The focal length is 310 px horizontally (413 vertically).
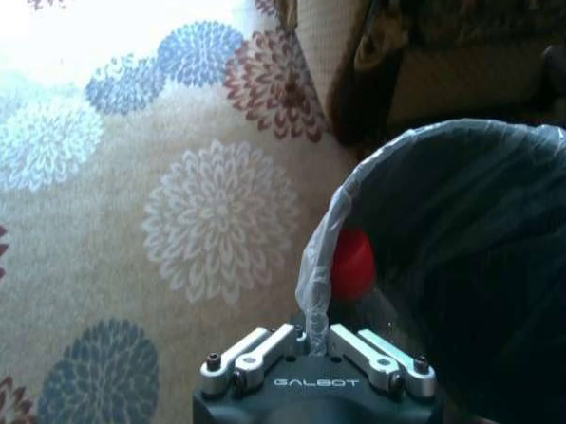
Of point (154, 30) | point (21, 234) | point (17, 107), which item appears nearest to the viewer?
point (21, 234)

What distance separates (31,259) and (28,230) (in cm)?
7.3

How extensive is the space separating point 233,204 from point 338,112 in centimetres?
39.9

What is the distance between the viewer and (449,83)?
0.930m

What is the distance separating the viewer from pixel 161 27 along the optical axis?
1145mm

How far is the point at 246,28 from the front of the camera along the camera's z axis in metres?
1.143

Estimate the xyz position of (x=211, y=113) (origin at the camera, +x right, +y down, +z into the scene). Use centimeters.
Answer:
(-23.8, -24.6, 103.7)

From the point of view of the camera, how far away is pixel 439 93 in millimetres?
945

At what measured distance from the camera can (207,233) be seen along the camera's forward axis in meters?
0.820

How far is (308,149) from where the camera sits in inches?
39.42

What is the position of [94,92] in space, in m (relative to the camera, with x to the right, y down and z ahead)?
(-0.629, -0.299, 1.049)

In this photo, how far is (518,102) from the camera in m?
1.073

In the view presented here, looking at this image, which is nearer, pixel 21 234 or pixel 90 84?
pixel 21 234

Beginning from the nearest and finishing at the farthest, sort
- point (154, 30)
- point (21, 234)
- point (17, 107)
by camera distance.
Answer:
point (21, 234), point (17, 107), point (154, 30)

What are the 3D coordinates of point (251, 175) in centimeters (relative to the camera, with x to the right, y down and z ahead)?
(-9.4, -8.0, 92.3)

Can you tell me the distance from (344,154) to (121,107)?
29.04 inches

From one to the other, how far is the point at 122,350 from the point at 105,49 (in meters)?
0.847

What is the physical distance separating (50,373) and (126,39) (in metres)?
0.869

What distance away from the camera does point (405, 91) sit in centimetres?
90.4

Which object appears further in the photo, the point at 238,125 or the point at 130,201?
the point at 238,125

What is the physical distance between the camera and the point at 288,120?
1036 mm

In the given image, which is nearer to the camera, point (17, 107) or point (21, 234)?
point (21, 234)

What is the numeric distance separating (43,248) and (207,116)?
52.6 cm
